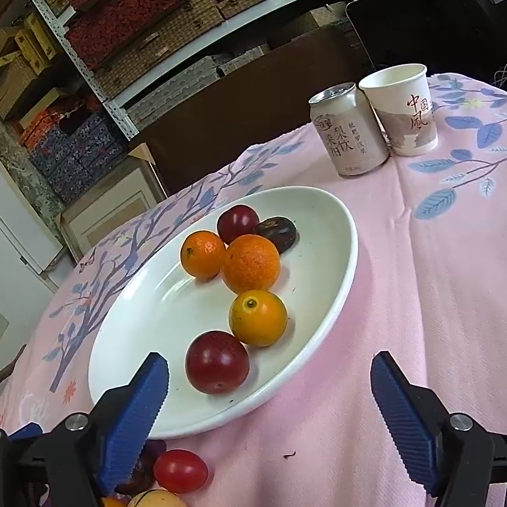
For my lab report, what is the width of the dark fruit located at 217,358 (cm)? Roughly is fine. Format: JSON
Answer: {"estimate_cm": 4}
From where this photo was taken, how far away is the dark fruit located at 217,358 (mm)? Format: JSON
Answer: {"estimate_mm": 182}
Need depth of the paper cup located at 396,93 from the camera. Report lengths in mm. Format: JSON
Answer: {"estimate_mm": 251}
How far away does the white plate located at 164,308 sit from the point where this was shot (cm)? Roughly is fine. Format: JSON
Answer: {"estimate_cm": 32}
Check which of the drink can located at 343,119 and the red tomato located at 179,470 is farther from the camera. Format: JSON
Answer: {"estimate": "drink can"}
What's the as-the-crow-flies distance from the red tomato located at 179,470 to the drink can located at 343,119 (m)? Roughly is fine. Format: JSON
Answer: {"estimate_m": 0.32}
